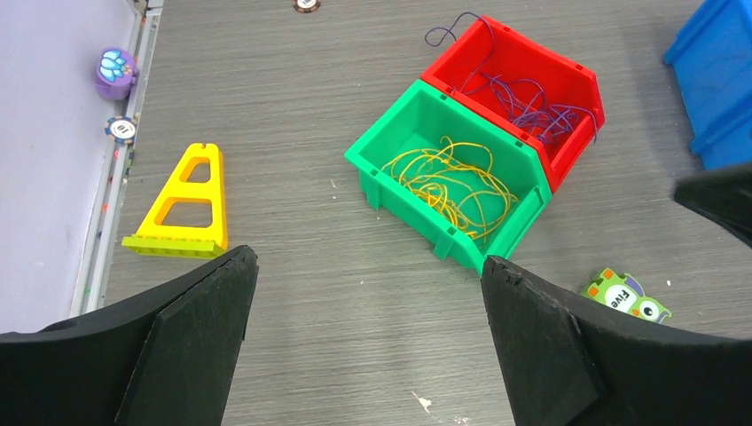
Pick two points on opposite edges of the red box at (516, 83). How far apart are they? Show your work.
True size ~ 18.1 cm
Endpoints: (461, 35), (586, 144)
Size in the image = sqrt((586 - 461)**2 + (144 - 35)**2) = 166 px
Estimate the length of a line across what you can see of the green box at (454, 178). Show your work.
True size ~ 18.3 cm
Endpoints: (377, 121), (525, 232)
Size in the image = sqrt((525 - 377)**2 + (232 - 121)**2) = 185 px
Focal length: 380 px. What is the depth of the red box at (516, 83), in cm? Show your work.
Distance = focal length * true size / size in the image = 380 * 18.1 / 166 = 41.4 cm
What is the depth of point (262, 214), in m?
0.428
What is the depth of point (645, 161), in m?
0.442
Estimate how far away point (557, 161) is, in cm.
39.1
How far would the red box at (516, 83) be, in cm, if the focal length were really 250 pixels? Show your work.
Distance = focal length * true size / size in the image = 250 * 18.1 / 166 = 27.3 cm
